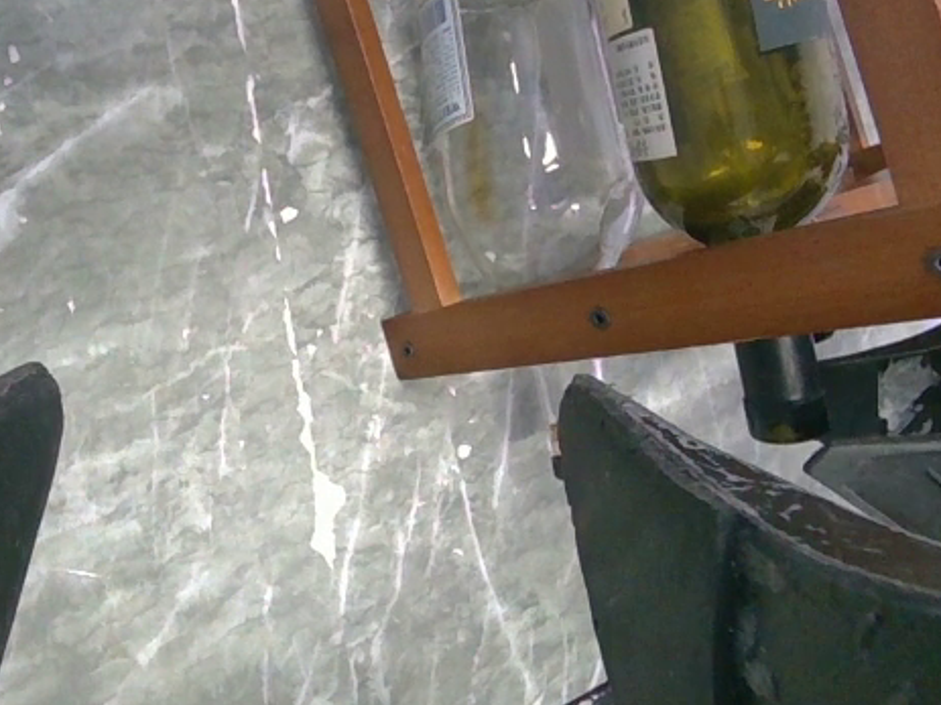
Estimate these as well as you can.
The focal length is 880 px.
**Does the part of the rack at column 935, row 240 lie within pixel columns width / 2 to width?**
yes

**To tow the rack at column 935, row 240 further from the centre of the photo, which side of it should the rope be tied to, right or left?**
right

